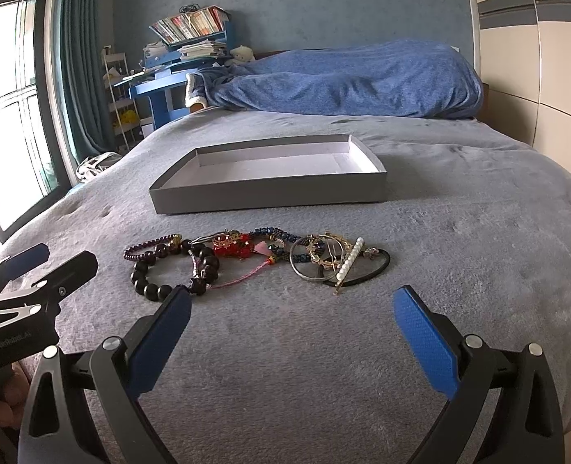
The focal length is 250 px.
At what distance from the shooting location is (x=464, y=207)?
26.1 cm

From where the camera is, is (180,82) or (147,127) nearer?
(180,82)

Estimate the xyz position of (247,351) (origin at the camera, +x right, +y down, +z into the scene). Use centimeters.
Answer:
(-2.3, 7.4, 14.2)

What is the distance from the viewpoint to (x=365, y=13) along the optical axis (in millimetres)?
1235

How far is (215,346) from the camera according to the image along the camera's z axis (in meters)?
0.146

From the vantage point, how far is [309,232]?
0.818 ft

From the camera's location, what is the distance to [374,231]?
239mm

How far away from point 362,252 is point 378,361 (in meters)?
0.106

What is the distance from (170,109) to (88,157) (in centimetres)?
83.2

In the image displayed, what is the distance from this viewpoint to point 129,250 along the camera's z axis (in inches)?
9.46

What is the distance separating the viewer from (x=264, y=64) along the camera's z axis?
1216 mm

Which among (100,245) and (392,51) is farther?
(392,51)

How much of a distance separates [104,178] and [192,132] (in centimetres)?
38.8

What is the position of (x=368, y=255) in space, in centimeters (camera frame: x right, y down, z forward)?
(7.1, 2.1, 20.8)

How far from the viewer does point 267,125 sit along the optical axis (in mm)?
716

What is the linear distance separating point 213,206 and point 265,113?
84.2 cm

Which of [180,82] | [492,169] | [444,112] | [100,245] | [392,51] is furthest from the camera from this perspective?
[180,82]

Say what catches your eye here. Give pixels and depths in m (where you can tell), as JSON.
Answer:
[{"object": "window", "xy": [2, 116]}, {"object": "pearl bar", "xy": [350, 261], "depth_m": 0.197}, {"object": "blue blanket", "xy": [347, 79], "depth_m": 0.940}, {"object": "black bead bracelet", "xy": [158, 282]}, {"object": "empty grey shallow box", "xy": [277, 181], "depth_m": 0.273}, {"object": "thin dark purple bead bracelet", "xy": [145, 248]}]
